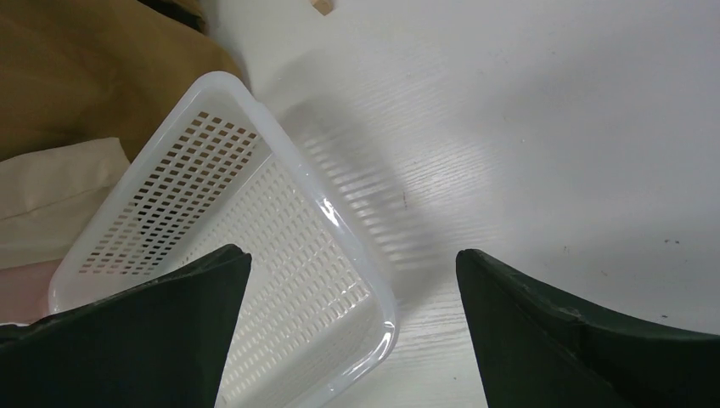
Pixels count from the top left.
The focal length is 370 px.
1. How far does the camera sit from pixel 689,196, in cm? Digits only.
25.5
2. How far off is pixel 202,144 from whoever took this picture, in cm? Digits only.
34.9
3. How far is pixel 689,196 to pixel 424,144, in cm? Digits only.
19.5
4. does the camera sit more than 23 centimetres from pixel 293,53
Yes
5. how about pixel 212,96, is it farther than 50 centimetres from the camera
No
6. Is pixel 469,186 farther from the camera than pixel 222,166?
No
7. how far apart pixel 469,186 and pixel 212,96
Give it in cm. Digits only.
23.3
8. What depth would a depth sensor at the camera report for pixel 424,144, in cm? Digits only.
33.3
